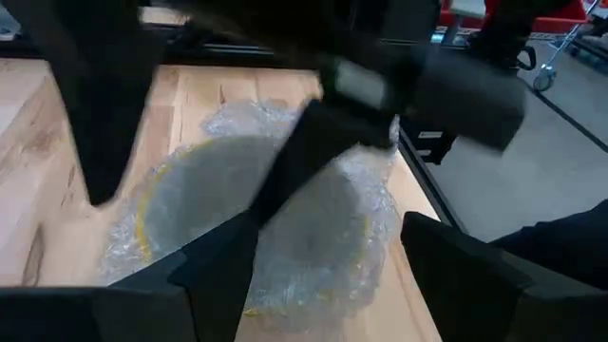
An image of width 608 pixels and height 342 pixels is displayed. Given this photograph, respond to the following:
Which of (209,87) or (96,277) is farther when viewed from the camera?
(209,87)

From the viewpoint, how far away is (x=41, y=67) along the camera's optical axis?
0.34 metres

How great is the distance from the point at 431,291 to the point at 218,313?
6.0 centimetres

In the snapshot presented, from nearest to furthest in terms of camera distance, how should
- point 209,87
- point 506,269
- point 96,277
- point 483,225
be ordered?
point 506,269 → point 96,277 → point 209,87 → point 483,225

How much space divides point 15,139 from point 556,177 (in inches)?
76.55

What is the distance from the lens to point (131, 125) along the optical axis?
12.3cm

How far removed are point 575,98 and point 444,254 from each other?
9.185 ft

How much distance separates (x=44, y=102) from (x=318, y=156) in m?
0.33

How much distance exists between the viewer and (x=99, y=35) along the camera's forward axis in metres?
0.10

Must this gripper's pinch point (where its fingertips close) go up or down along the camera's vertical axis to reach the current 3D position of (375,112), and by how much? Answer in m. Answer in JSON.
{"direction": "up", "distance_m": 0.037}

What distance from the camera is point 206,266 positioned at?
66 mm

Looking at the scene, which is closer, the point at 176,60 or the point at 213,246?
the point at 213,246

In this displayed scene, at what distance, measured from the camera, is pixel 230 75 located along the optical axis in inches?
15.08

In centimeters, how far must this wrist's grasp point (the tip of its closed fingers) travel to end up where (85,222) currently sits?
19.7

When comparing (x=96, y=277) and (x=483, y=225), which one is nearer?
(x=96, y=277)

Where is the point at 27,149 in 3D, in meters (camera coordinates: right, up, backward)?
(-0.232, 0.021, -0.252)

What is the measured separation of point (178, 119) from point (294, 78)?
0.530 ft

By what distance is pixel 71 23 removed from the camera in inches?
3.52

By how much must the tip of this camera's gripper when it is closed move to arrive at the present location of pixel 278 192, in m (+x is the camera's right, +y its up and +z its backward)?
(-0.020, 0.013, -0.001)

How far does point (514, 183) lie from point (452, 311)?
163.3 cm

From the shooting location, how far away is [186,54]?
376 mm

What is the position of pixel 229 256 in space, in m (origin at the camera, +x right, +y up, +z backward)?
(-0.019, -0.020, -0.077)

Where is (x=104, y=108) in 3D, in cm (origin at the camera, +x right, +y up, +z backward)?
(-7.0, 2.3, -10.6)

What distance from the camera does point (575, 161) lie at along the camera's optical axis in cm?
163.3

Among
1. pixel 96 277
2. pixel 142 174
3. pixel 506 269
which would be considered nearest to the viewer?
pixel 506 269

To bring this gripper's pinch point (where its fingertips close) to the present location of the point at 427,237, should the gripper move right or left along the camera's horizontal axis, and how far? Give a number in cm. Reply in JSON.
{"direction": "right", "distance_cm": 2.5}

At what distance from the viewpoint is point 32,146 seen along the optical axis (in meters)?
0.26
